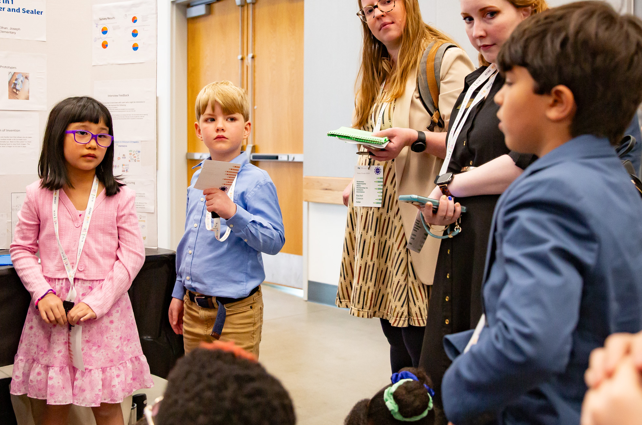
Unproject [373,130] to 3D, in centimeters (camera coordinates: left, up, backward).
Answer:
(-18, 29, -216)

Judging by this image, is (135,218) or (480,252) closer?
(480,252)

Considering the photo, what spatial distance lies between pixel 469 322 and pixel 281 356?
7.17 ft

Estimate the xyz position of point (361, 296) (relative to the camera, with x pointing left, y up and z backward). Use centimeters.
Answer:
(-13, -29, -211)

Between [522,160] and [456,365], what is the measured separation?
716 mm

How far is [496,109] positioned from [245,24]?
4.45 m

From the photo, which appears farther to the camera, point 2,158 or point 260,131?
point 260,131

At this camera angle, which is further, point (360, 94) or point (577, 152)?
point (360, 94)

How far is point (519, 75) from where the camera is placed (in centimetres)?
97

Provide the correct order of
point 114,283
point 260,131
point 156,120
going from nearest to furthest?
1. point 114,283
2. point 156,120
3. point 260,131

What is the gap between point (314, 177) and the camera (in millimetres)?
4808

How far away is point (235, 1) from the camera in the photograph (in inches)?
223

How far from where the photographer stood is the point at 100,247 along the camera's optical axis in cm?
203

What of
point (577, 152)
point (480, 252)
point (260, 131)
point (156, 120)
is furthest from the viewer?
point (260, 131)

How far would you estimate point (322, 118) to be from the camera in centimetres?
471

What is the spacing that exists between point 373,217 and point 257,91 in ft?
12.3

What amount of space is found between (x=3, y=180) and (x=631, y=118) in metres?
2.68

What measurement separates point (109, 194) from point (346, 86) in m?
2.74

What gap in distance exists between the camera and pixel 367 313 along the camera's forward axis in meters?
2.09

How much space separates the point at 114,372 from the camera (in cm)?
199

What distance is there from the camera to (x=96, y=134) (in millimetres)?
2043

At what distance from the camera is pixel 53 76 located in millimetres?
2829

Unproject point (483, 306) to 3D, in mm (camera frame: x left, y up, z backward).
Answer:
(-385, -222, -1495)
